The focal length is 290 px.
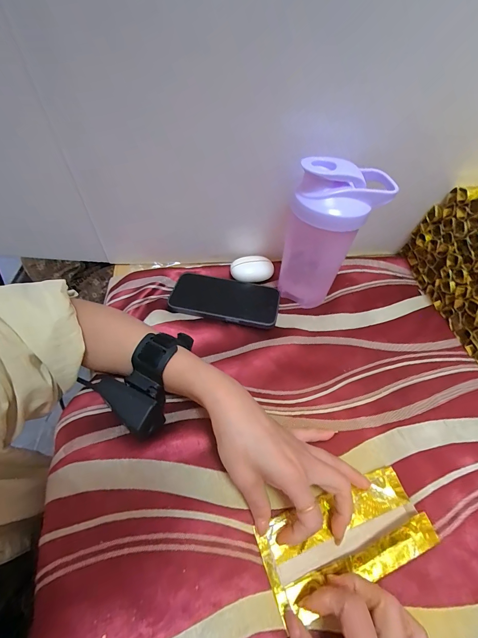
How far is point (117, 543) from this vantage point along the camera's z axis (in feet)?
0.758

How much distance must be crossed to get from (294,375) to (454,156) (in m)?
0.436

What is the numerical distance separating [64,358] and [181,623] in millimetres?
226

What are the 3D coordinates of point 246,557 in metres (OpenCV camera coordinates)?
(0.006, 0.192, 0.233)

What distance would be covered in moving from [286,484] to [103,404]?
0.197 metres

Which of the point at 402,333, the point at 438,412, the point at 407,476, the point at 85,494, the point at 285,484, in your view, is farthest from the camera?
the point at 402,333

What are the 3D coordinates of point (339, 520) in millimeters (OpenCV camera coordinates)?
(84, 168, 241)

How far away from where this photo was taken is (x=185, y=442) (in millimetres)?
285

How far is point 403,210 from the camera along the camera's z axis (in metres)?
0.511

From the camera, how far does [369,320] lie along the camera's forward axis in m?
0.400

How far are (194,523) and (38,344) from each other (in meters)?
0.206

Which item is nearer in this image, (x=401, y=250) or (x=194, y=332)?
(x=194, y=332)

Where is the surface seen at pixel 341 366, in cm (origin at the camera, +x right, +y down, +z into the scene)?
(12.4, 5.8, 35.0)

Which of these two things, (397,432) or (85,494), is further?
(397,432)

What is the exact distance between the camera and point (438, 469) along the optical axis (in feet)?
0.923

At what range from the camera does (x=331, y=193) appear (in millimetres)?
294

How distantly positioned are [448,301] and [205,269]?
13.84 inches

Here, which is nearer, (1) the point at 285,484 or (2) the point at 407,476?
(1) the point at 285,484

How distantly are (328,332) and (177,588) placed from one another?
29.7 centimetres

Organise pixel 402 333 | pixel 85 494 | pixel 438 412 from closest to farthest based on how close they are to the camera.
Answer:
pixel 85 494
pixel 438 412
pixel 402 333

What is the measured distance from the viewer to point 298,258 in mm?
391

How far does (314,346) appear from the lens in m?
0.369

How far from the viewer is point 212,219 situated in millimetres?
457
